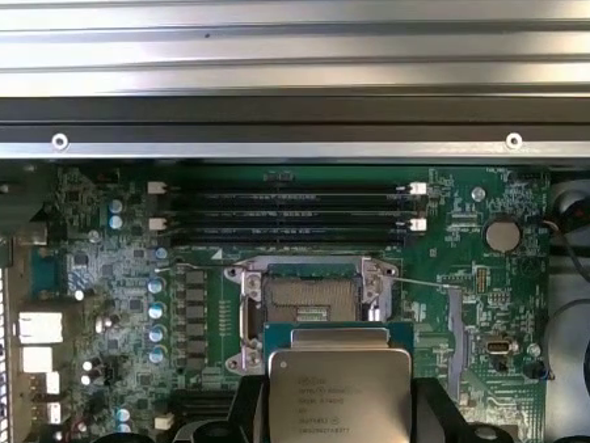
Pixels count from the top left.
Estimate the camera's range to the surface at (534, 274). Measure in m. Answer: 0.31 m.
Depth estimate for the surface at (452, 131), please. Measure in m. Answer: 0.16 m.
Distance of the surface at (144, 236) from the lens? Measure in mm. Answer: 311 mm.
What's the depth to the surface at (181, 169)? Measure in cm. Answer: 31 cm.
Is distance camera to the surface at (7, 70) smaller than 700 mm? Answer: Yes.
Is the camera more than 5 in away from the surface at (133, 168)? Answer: Yes.
